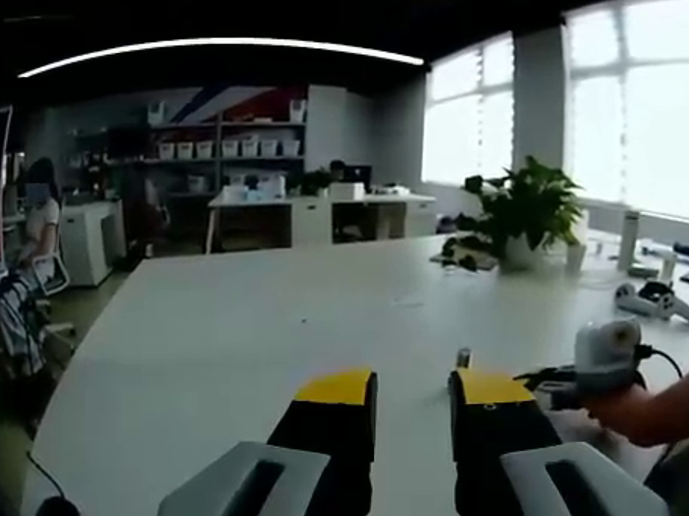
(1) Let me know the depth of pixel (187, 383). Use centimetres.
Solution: 41 centimetres
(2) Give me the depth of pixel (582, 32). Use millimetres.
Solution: 1735 millimetres
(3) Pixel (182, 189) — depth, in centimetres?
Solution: 415 centimetres
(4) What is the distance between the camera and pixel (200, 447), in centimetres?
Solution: 29 centimetres
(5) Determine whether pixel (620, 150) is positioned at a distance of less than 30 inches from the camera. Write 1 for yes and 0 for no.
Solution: 0
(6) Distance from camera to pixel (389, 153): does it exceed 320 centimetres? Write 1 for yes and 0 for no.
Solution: 1
